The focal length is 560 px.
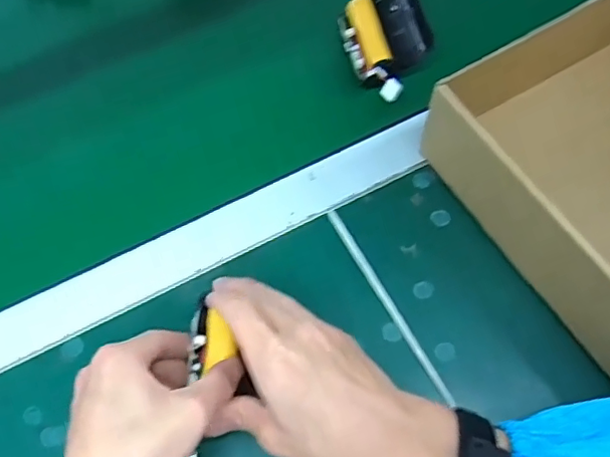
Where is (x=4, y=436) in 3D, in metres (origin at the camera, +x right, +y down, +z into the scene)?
(-0.200, 0.138, 0.354)

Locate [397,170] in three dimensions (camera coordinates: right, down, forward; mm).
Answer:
(72, -44, 445)

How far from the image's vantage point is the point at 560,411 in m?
0.31

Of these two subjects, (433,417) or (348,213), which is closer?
(433,417)

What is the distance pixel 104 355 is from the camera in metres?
0.30

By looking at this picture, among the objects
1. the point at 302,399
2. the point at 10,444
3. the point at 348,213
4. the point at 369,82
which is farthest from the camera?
the point at 369,82

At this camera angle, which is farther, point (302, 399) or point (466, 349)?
point (466, 349)

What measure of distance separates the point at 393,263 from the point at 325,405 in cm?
15.6

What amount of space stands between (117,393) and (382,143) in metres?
0.27

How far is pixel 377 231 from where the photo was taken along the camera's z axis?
421 millimetres

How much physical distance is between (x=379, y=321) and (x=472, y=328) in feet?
0.21

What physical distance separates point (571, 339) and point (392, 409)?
0.562ft

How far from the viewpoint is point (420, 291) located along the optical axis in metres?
0.40

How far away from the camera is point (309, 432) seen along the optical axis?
279 mm

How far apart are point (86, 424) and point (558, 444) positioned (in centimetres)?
23.9

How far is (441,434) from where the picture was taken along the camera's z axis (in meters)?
0.28

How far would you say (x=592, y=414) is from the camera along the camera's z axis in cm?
29.5

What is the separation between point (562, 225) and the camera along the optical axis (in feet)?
1.11

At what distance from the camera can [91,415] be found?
0.897 feet

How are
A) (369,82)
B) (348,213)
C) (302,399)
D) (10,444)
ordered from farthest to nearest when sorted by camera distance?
(369,82) → (348,213) → (10,444) → (302,399)

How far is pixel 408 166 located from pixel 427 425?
0.22 m

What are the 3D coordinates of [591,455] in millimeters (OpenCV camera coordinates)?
(139, 111, 267)

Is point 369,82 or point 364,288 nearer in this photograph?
point 364,288
